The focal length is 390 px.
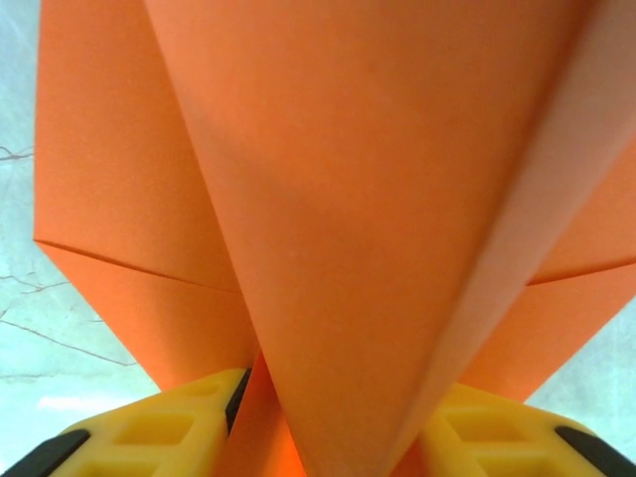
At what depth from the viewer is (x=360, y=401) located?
64 mm

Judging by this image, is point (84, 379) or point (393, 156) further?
point (84, 379)

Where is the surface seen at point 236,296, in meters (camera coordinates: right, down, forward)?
(-0.016, 0.012, 0.083)

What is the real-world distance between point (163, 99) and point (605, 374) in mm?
110

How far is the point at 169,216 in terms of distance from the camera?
77mm

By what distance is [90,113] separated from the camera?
70 mm

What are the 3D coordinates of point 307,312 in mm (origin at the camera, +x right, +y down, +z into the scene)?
(-1, 11, 61)

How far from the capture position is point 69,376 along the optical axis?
9.5 cm

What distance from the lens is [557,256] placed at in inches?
2.98

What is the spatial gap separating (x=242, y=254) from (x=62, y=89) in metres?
0.045

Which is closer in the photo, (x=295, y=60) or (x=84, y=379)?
(x=295, y=60)

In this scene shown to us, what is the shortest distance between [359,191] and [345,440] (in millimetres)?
44

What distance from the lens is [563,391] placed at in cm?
9.0

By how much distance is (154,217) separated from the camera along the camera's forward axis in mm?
77

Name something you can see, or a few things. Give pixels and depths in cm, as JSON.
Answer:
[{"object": "paper", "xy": [328, 229], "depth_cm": 5.6}]

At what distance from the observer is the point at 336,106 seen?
52mm

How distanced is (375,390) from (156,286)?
0.050 meters
